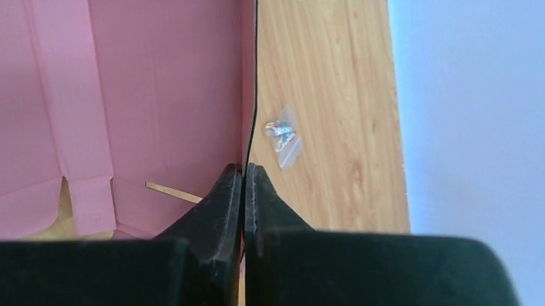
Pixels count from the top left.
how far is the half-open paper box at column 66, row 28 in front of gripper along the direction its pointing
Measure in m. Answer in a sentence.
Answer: Projected onto the approach axis, the distance from the fingertips to the half-open paper box at column 66, row 28 comes to 0.067 meters.
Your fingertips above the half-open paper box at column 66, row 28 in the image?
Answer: No.
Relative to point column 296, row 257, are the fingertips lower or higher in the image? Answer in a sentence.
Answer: In the image, the fingertips appear higher than point column 296, row 257.
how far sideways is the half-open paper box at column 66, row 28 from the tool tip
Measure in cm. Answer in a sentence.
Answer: Compared with the fingertips, the half-open paper box at column 66, row 28 sits off to the side by 7.7 centimeters left.
